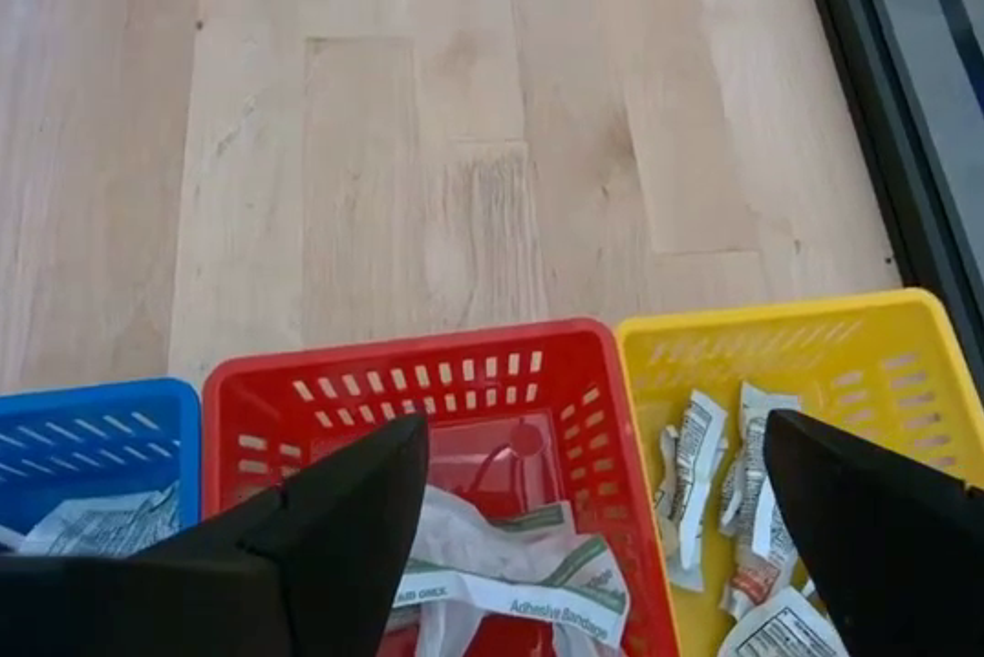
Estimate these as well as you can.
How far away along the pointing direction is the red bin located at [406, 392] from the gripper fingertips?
around 7.3 centimetres
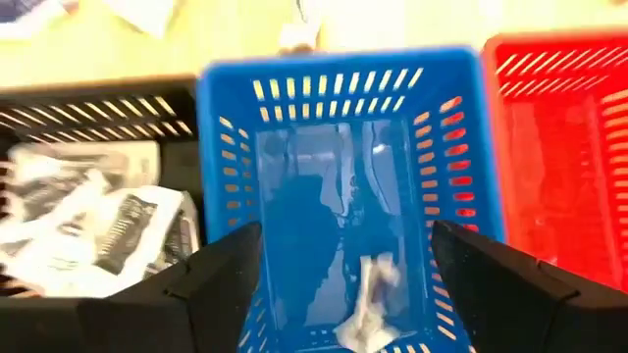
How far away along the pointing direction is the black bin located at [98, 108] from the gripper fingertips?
around 3.7 centimetres
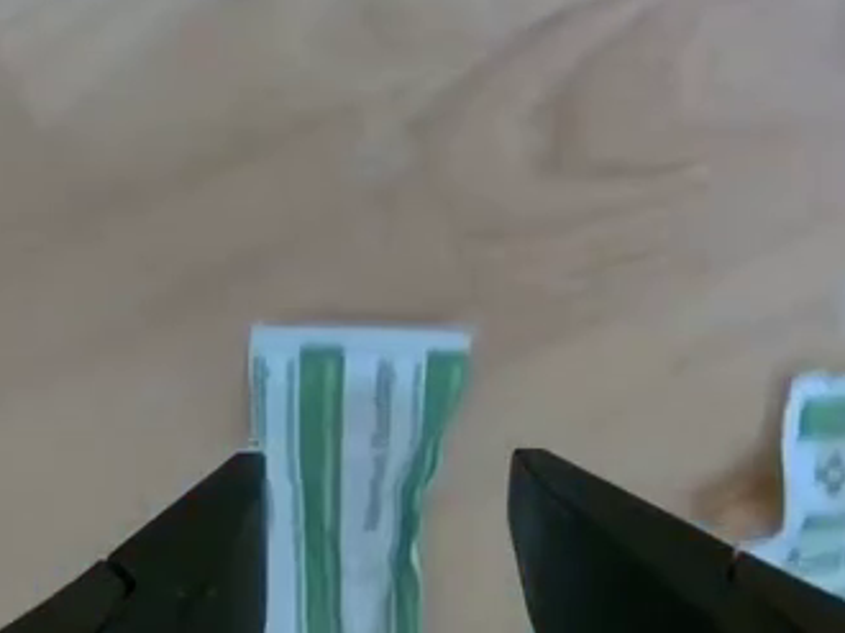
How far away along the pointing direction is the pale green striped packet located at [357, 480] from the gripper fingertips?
around 2.5 centimetres
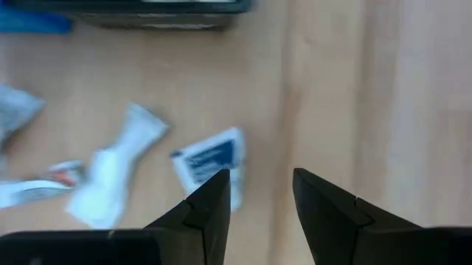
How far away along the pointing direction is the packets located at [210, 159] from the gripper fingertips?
around 4.2 centimetres
